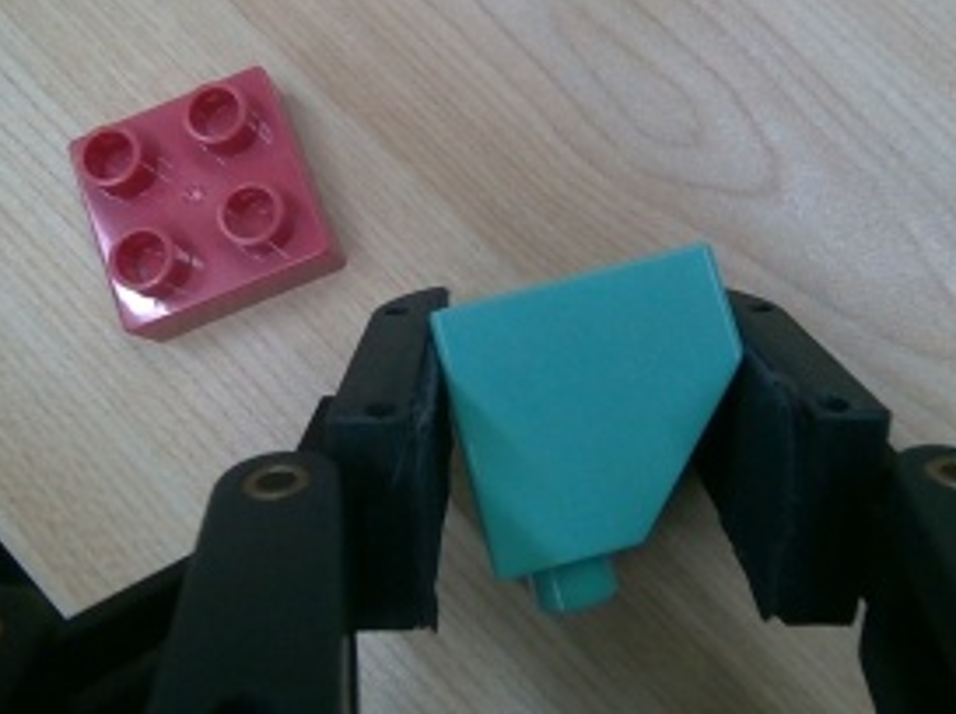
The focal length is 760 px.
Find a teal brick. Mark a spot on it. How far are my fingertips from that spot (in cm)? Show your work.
Where the fingertips would meet: pixel (566, 338), depth ≈ 11.2 cm
Teal brick: pixel (579, 400), depth ≈ 7.8 cm
Ahead = object depth − fingertip depth = 7.8 − 11.2 = -3.4 cm
Right of the fingertips ≈ -0.1 cm
Down from the fingertips ≈ 0.4 cm
Straight-line distance = √(ahead² + right² + down²) = √((-3.4)² + (-0.1)² + 0.4²) = 3.4 cm
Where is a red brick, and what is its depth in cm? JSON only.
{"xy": [201, 197], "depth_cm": 10.9}
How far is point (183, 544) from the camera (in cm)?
11.0
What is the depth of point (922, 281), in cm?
11.3
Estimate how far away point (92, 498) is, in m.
0.111
